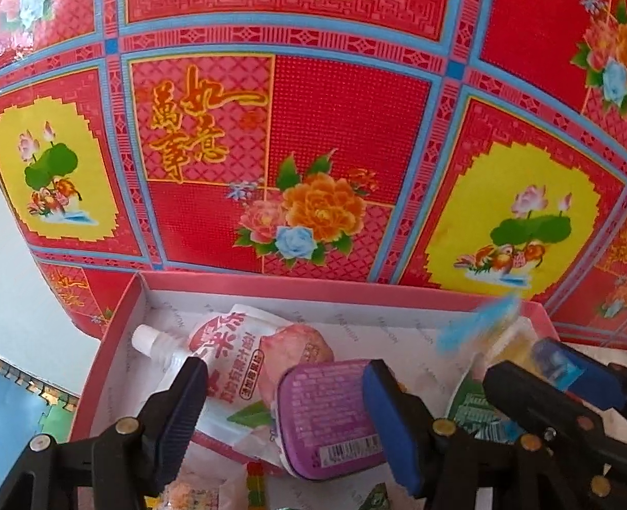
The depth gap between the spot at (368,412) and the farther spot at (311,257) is 7.9 cm.
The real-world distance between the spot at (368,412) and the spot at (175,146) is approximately 14.1 cm.
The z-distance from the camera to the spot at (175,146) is 13.4 cm.
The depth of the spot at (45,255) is 18.9 cm.
